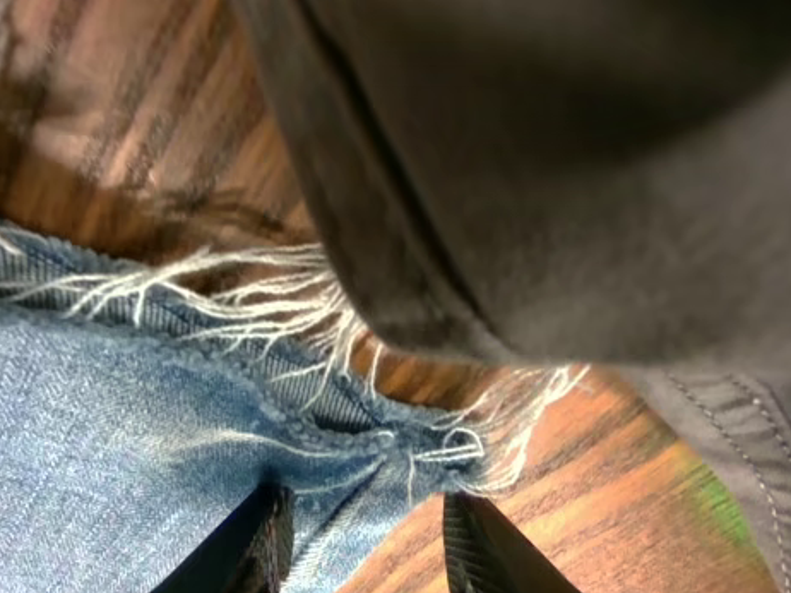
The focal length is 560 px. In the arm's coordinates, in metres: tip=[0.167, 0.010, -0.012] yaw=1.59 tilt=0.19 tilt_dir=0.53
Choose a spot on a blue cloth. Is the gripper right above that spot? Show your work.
Blue cloth: pixel (52, 443)
Going straight down, the gripper lands at: (367, 508)
Error right in the picture ≈ -0.046 m
Error up in the picture ≈ 0.022 m
Picture right, in the arm's axes = (cos(yaw), sin(yaw)) = (cos(1.59), sin(1.59)) = (-0.019, 1.000)
Picture up, in the arm's axes = (-sin(yaw), cos(yaw)) = (-1.000, -0.019)
Move = error right × picture right + error up × picture up = -0.046 × (-0.019, 1.000) + 0.022 × (-1.000, -0.019) = (-0.021, -0.046) m
Goal = tip + move = (0.167, 0.010) + (-0.021, -0.046) = (0.146, -0.036) m
Distance to move = √((-0.021)² + (-0.046)²) = 0.051 m
Lined up (within 0.02 m)? 0.051 ≥ 0.02, so no
